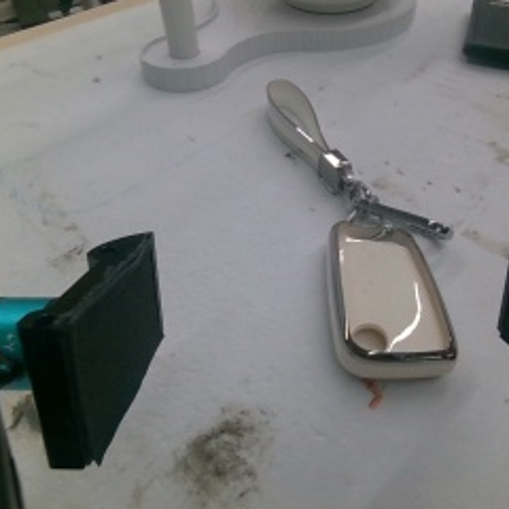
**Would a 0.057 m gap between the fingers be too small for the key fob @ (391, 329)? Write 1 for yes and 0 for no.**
0

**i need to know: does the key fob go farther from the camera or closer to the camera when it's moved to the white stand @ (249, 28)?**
farther

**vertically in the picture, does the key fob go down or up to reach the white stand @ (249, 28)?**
up

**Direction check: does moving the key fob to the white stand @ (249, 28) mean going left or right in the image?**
left

